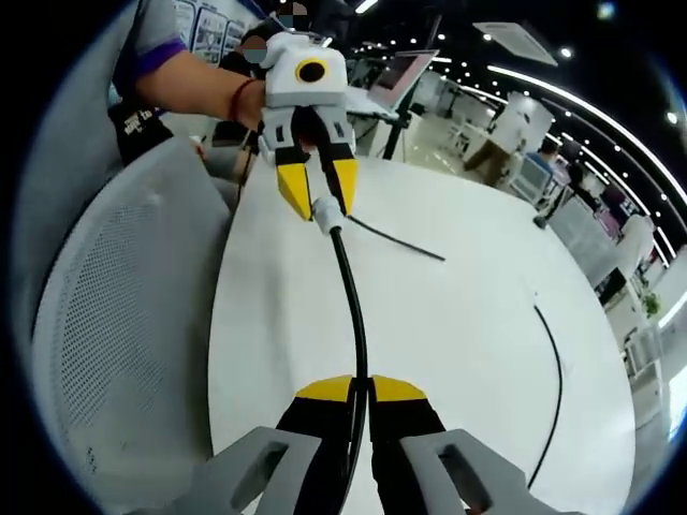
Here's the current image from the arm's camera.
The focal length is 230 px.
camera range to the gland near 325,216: 16.3 centimeters.
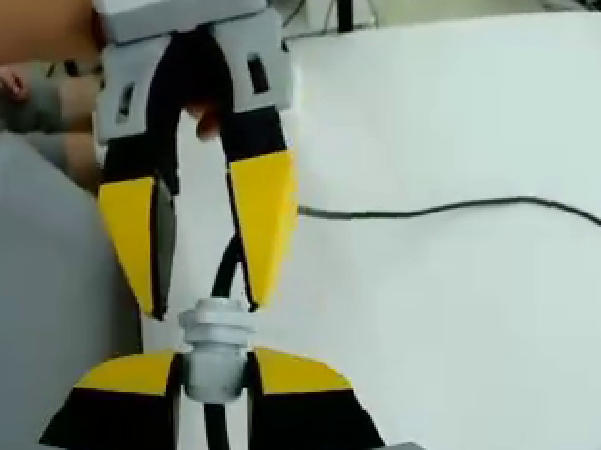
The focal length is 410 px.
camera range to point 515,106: 53.4 centimeters.
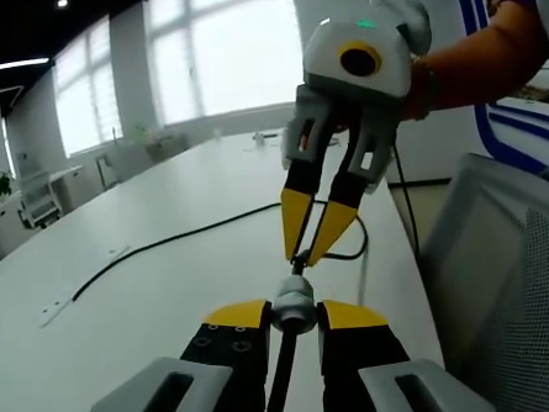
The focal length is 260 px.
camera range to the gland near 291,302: 11.0 centimeters.
